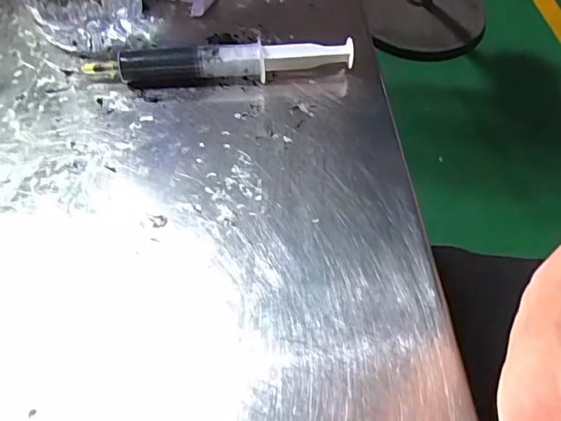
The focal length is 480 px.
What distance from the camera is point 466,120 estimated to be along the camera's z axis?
1.378 metres

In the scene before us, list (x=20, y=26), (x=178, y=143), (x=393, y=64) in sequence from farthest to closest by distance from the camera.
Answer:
(x=393, y=64), (x=20, y=26), (x=178, y=143)

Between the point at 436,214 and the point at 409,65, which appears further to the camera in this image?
the point at 409,65

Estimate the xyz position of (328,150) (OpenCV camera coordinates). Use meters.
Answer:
(0.024, -0.030, 0.244)

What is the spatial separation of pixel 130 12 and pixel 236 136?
4.52 inches

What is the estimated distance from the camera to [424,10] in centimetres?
142.5

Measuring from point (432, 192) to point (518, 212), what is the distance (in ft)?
0.683

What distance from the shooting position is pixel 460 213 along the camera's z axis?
1206 mm

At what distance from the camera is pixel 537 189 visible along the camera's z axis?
1.187m

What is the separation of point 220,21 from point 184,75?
0.058 metres

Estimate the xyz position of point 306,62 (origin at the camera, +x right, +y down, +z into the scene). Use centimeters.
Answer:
(1.4, -8.1, 26.2)

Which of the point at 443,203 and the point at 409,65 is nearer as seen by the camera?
the point at 443,203

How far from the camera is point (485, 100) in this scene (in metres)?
1.406

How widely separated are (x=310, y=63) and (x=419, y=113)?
117.2cm

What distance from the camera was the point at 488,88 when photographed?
1.424 metres

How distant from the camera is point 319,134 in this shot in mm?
251

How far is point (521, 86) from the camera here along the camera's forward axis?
1.433 metres

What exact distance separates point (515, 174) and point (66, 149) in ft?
4.006

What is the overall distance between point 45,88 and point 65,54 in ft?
0.088

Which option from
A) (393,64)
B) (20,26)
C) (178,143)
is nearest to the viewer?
(178,143)

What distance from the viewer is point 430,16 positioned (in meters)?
1.429

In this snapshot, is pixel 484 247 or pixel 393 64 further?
pixel 393 64

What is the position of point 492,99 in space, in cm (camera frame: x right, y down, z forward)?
(62.4, -32.8, 140.7)
